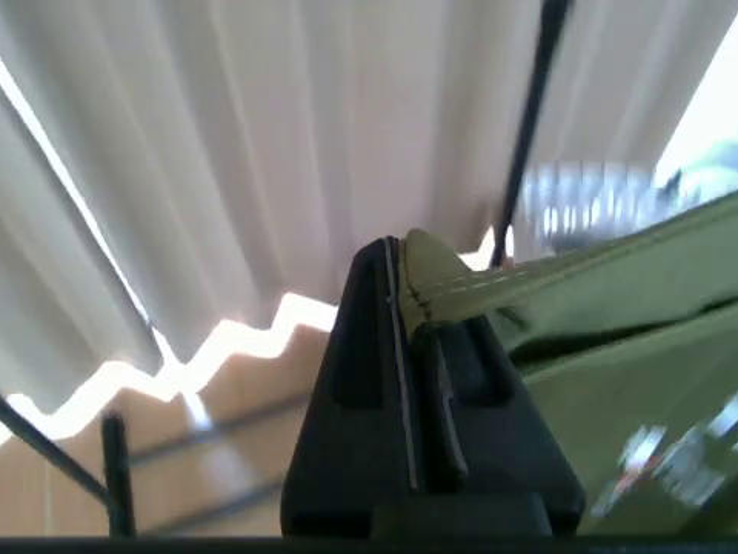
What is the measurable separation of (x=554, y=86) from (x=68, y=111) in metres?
0.798

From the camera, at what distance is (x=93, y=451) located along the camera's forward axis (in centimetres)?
98.7

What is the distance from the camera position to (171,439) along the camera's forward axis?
3.284ft

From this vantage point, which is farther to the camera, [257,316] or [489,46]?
[257,316]

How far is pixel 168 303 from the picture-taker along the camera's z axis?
3.098 feet

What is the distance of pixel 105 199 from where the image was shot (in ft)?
2.462

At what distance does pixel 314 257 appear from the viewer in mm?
1009

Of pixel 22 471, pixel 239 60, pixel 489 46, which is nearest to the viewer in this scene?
pixel 239 60

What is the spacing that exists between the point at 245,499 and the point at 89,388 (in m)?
0.396

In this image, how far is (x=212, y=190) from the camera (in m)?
0.813

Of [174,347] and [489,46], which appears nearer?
[489,46]

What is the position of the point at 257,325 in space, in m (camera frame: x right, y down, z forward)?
(-0.244, 0.105, 1.088)

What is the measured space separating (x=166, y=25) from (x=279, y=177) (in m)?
0.286

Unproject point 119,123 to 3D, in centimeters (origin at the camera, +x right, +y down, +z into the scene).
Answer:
(-34.5, -21.1, 68.2)

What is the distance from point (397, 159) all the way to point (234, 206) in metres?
0.304

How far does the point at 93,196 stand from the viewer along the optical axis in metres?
0.739

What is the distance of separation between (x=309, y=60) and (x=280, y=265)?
40.0cm

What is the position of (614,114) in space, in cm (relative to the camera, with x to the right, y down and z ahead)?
(50.1, -33.3, 103.0)

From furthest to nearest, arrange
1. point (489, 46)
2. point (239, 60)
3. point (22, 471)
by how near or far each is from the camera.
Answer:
point (22, 471) → point (489, 46) → point (239, 60)

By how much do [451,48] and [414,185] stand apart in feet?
0.854

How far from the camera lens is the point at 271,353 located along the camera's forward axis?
3.694 ft

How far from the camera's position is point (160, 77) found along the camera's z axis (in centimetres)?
66.5

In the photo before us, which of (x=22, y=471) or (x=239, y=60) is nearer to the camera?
(x=239, y=60)
